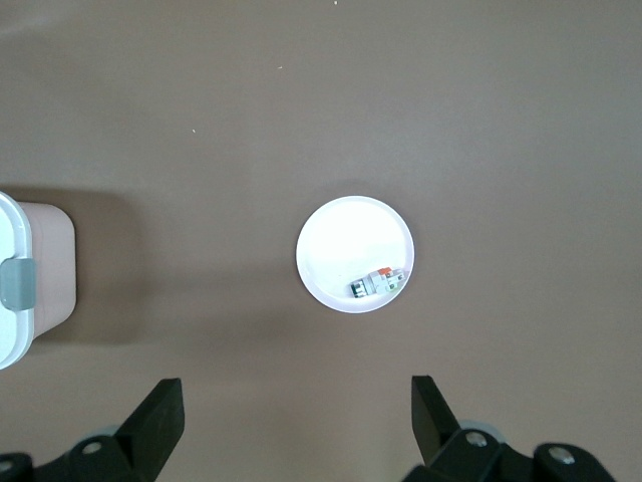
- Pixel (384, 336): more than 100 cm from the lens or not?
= No.
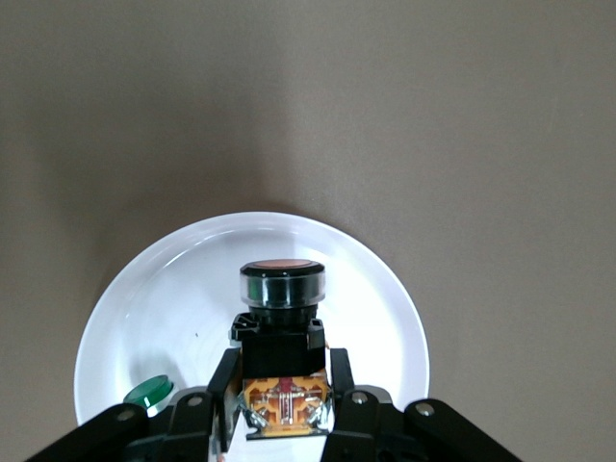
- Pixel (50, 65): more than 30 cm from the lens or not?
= No.
